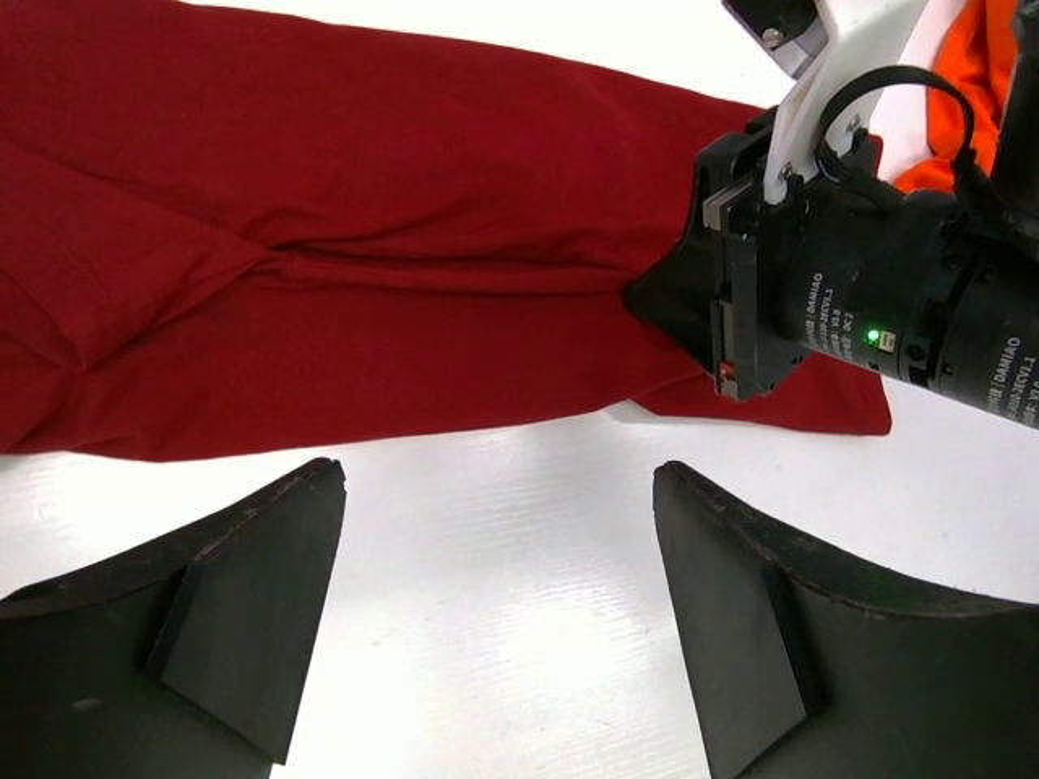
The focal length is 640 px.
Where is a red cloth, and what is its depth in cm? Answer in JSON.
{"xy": [286, 231], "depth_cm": 32.5}
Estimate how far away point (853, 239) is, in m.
0.203
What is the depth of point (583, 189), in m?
0.368
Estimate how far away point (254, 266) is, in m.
0.321
